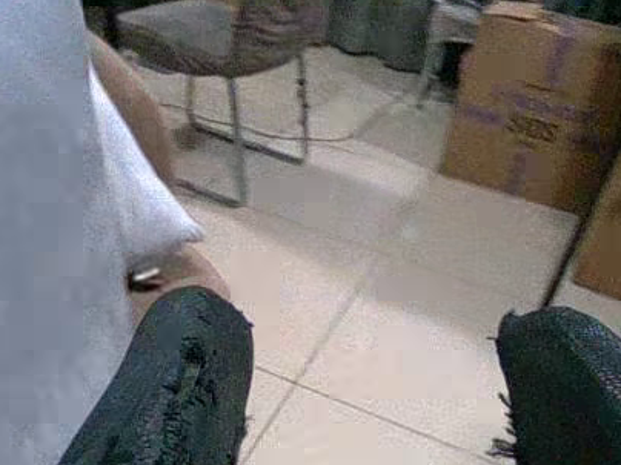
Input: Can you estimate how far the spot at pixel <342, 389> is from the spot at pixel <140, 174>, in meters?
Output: 0.635 meters
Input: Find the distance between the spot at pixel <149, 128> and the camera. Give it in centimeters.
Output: 86.6 centimeters
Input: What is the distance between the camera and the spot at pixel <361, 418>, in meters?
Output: 1.130 meters
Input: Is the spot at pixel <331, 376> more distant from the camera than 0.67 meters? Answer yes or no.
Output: yes
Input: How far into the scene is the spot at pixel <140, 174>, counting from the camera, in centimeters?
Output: 73.6 centimeters
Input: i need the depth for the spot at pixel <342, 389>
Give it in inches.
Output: 46.7 inches
